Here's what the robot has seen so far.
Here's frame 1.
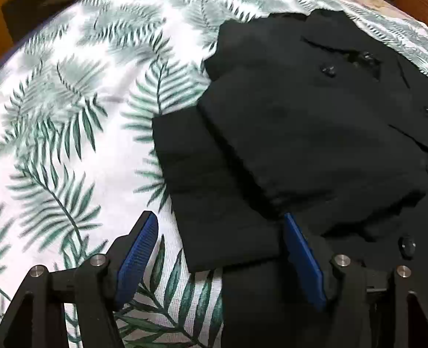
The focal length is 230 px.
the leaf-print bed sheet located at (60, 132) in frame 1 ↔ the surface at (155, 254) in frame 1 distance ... 130 millimeters
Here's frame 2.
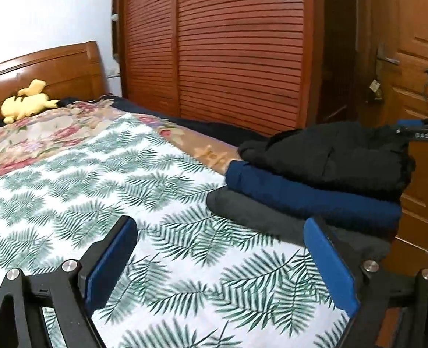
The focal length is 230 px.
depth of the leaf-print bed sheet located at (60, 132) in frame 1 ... 158 millimeters
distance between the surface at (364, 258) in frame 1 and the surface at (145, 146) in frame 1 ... 170 millimeters
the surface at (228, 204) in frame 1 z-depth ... 133 millimeters
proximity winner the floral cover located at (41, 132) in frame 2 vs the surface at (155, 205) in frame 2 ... The surface at (155, 205) in frame 2
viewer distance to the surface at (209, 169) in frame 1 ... 142 millimeters
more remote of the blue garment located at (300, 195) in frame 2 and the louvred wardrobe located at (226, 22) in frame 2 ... The louvred wardrobe
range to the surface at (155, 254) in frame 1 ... 123 millimeters
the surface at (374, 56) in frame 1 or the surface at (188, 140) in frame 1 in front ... The surface at (188, 140) in frame 1
